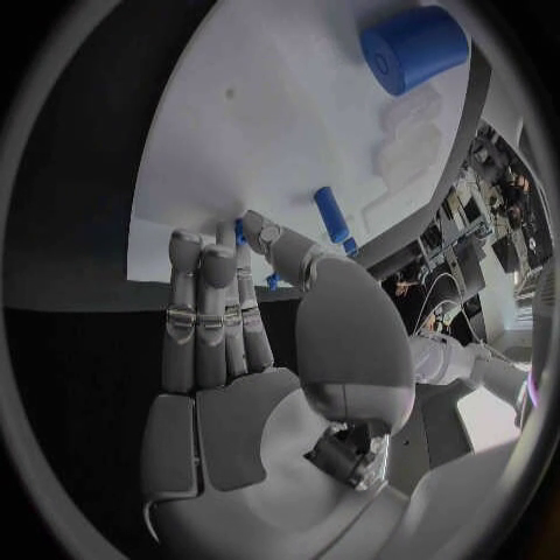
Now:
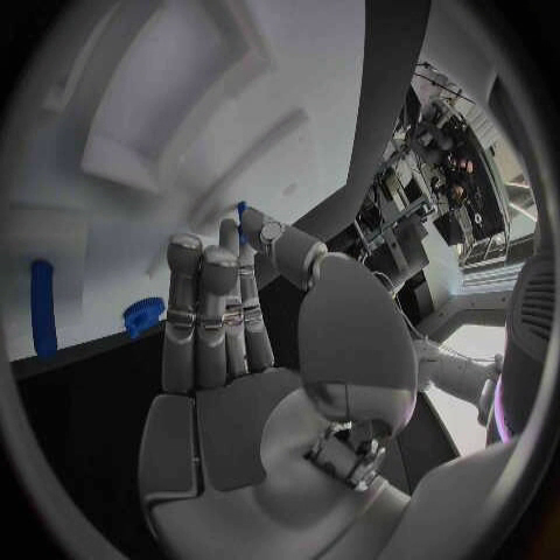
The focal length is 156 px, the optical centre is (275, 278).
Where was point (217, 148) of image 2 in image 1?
[398, 179]
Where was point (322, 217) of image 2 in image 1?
[406, 227]
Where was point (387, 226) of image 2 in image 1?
[448, 245]
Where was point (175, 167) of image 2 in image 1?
[384, 181]
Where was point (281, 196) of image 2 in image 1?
[401, 207]
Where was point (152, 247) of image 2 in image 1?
[343, 218]
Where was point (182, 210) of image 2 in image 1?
[369, 202]
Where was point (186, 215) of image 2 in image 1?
[368, 205]
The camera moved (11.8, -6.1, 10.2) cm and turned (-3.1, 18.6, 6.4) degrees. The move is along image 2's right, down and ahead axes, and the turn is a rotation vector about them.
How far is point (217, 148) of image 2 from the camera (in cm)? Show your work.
Match in image 1: (398, 179)
Lens distortion: too large to triangulate
Estimated depth ≈ 7.2 cm
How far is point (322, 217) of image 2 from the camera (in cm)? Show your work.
Match in image 1: (406, 227)
Lens distortion: too large to triangulate
Estimated depth ≈ 30.5 cm
